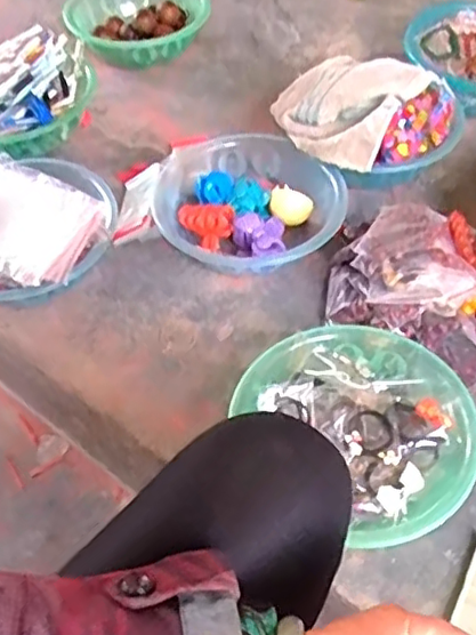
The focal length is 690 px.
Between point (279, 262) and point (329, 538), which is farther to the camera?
point (279, 262)

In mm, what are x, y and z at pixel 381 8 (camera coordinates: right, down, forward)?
(252, -539, 1255)

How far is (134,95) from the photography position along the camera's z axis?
1128 millimetres

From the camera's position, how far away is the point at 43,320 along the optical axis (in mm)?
839

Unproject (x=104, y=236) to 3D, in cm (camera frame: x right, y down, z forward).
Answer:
(-15.9, -9.5, 82.9)

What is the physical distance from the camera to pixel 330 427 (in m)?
0.660

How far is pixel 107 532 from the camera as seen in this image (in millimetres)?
434

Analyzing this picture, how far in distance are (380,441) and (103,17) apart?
2.979ft

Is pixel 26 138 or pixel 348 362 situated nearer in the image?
pixel 348 362

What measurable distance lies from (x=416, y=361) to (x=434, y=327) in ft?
0.173

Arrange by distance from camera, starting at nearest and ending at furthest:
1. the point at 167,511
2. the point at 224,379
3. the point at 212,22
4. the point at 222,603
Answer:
the point at 222,603 → the point at 167,511 → the point at 224,379 → the point at 212,22

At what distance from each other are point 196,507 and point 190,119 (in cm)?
81.6

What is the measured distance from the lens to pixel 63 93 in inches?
39.04

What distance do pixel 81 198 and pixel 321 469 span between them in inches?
20.82

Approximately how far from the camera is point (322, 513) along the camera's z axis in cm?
44.0

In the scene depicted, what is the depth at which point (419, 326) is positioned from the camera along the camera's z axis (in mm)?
771

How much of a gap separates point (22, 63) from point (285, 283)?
0.468 m

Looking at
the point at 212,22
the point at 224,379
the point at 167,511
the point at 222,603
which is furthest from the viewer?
the point at 212,22

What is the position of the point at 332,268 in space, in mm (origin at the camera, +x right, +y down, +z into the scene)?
(117, -59, 852)

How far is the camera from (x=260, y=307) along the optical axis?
0.839m

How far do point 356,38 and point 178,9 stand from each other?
0.991ft

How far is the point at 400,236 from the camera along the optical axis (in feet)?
2.526

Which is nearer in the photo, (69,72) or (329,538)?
(329,538)
